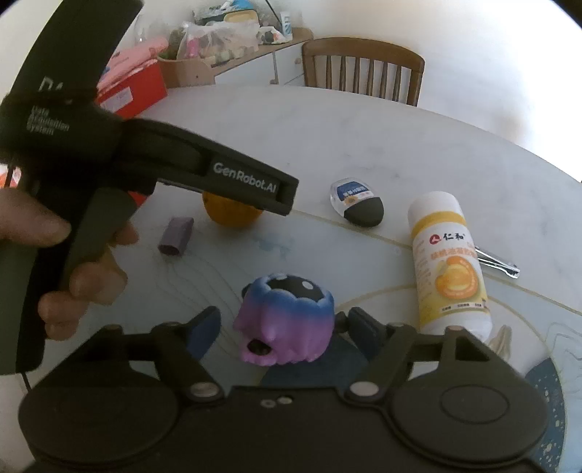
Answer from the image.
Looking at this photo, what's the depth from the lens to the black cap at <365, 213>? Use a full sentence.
The black cap at <365, 213> has a depth from the camera of 20.8 centimeters.
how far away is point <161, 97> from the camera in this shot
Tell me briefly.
The camera sees point <161, 97> at a depth of 51.6 centimeters.
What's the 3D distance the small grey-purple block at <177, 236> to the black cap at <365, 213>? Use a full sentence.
Taking depth into account, the small grey-purple block at <177, 236> and the black cap at <365, 213> are 15.5 centimeters apart.
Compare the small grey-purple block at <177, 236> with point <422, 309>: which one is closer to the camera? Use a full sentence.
From the camera's viewpoint, the closer of the small grey-purple block at <177, 236> and point <422, 309> is point <422, 309>.
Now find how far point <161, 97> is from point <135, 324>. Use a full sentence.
Measured point to point, point <135, 324> and point <161, 97> are 56.6 centimeters apart.
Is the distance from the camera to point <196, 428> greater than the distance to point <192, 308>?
No
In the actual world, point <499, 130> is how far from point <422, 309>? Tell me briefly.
distance from point <499, 130> to point <422, 309> is roughly 107.2 centimeters
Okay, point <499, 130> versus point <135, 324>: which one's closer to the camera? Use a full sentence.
In the depth comparison of point <499, 130> and point <135, 324>, the closer one is point <135, 324>.
